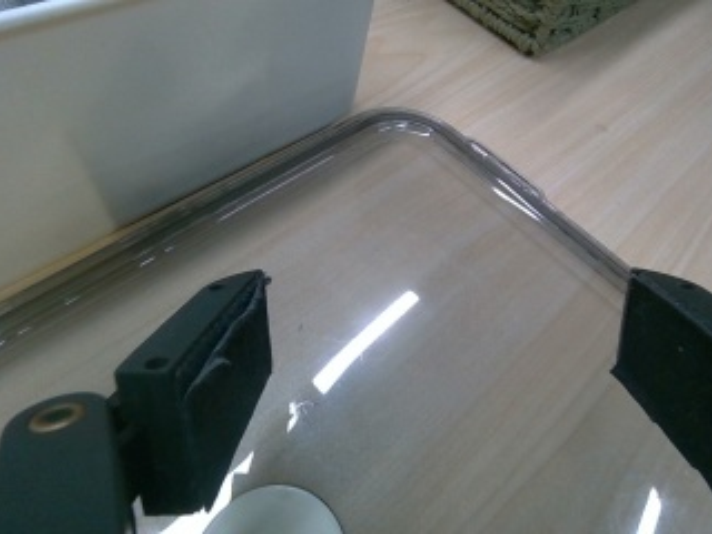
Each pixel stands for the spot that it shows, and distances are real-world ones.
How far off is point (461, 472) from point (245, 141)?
0.415 ft

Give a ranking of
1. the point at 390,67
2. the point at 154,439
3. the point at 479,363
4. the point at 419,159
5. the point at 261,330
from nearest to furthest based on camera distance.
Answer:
the point at 154,439 < the point at 261,330 < the point at 479,363 < the point at 419,159 < the point at 390,67

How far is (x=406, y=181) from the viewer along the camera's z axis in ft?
0.616

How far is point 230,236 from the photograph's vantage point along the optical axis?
0.544ft

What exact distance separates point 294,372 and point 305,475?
0.029 m

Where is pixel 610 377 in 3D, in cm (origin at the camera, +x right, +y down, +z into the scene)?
(8.4, 3.6, 15.2)

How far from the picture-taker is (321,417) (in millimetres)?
138

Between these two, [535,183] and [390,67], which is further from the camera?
[390,67]

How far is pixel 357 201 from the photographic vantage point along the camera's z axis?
0.180m

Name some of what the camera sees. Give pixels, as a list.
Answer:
- clear plastic lid (528,201)

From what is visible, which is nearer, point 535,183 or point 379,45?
point 535,183

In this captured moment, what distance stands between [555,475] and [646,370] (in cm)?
6.5

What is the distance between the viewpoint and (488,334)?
157 mm

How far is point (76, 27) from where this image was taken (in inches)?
4.14

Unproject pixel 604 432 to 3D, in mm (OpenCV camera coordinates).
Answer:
(77, 51, 142)

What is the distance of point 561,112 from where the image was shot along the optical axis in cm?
22.4

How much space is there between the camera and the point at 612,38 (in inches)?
10.42

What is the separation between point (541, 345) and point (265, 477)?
0.094 m
